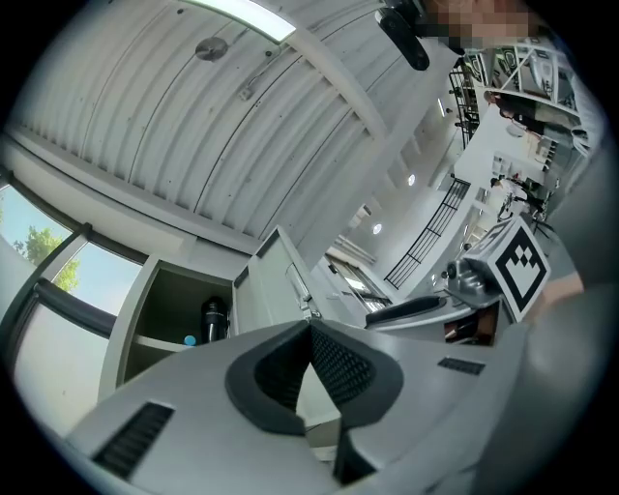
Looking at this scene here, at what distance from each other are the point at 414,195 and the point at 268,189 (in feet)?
22.45

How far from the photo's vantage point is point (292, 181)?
139.3cm

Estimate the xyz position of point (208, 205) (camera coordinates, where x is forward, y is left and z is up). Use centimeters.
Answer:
(118.1, 91.4, 36.6)

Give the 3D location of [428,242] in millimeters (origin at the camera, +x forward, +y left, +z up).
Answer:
(5126, -5139, 112)

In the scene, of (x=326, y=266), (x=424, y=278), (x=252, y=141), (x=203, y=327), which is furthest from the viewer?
(x=424, y=278)

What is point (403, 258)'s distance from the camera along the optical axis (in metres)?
5.65

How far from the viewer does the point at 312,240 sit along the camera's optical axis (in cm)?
170.7

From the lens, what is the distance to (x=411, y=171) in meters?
5.22

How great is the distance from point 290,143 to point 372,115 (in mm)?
905

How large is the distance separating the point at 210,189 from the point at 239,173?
0.30 m

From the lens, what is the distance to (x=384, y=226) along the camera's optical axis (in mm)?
6069

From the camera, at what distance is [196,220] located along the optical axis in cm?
108.2

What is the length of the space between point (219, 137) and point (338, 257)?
487.9cm

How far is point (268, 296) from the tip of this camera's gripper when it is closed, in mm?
220

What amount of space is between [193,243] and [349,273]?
472.9cm

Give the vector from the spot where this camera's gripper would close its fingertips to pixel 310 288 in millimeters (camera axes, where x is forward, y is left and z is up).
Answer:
(115, 2, -16)

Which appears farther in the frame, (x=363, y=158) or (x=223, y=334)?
(x=363, y=158)

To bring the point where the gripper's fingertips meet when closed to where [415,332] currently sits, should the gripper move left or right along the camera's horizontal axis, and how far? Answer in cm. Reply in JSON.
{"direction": "right", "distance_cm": 8.2}

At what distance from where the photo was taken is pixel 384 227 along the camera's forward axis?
6.10m

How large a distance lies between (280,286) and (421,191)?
765.4 cm

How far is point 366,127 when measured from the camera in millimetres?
1313

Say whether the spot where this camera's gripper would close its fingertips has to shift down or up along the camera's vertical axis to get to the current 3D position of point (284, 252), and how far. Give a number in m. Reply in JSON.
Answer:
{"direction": "up", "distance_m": 0.035}

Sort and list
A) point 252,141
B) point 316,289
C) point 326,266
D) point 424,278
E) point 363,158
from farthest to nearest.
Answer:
point 424,278 > point 326,266 > point 363,158 > point 252,141 > point 316,289

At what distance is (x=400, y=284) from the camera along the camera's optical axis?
5555 mm

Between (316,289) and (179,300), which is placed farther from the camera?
(179,300)

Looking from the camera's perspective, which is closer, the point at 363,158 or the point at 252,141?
the point at 252,141

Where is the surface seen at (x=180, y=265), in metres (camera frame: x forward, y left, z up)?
(0.347, 0.371, -0.060)
